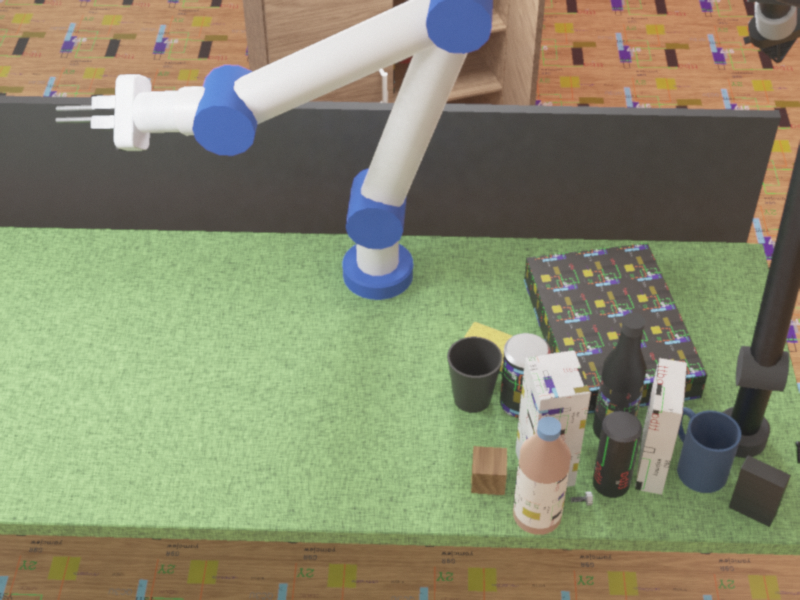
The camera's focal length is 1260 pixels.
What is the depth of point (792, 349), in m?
2.987
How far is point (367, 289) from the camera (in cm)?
201.3
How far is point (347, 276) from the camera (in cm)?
202.7
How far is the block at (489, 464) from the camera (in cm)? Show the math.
Physical size ≈ 6.4 cm
Edge pixels: (488, 493), (490, 447)
Size in pixels = √((490 − 488)² + (493 − 447)²) = 46 px
Distance = focal length × physical size ÷ size in pixels = 1260 × 6.4 ÷ 46 = 175.3 cm
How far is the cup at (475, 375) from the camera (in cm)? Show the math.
Physical size ≈ 11.2 cm
Edge pixels: (475, 336), (475, 412)
Size in pixels = 412 − 336 = 76 px
Distance = focal length × physical size ÷ size in pixels = 1260 × 11.2 ÷ 76 = 185.7 cm
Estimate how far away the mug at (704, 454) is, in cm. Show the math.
Physical size ≈ 11.5 cm
Edge pixels: (697, 491), (714, 411)
Size in pixels = √((714 − 697)² + (491 − 411)²) = 82 px
Distance = focal length × physical size ÷ size in pixels = 1260 × 11.5 ÷ 82 = 176.7 cm
